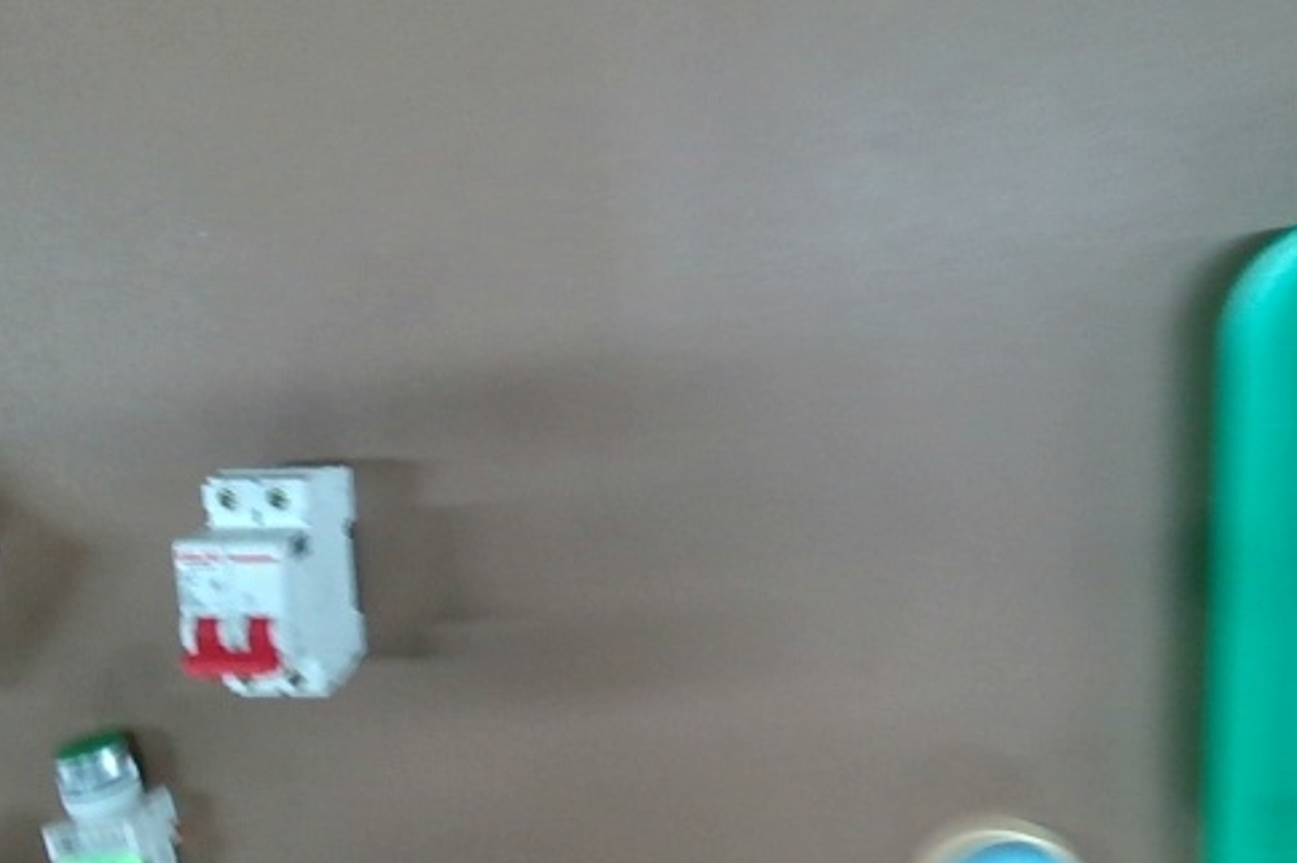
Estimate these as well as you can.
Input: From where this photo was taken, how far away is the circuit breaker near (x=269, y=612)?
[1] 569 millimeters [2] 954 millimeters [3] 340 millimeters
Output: 3
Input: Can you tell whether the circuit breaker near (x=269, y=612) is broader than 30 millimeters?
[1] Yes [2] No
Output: 1
